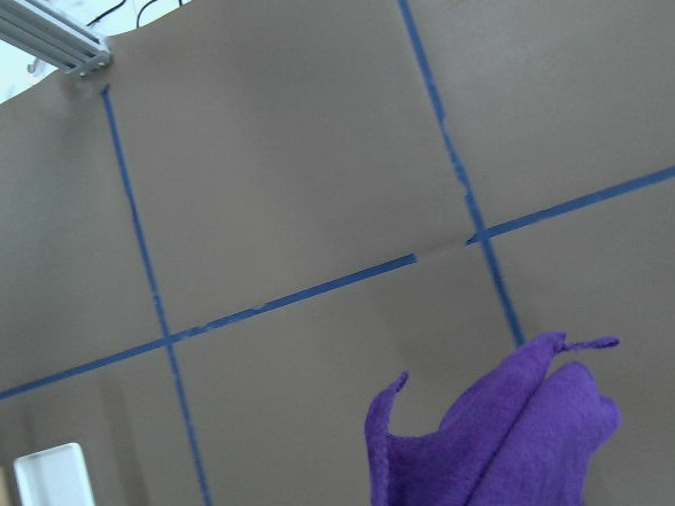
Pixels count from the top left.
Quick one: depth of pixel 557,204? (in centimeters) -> 52.0 cm
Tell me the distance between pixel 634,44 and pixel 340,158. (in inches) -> 12.2 in
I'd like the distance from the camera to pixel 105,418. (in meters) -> 0.676 m
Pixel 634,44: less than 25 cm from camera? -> no
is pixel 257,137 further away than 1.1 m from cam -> no
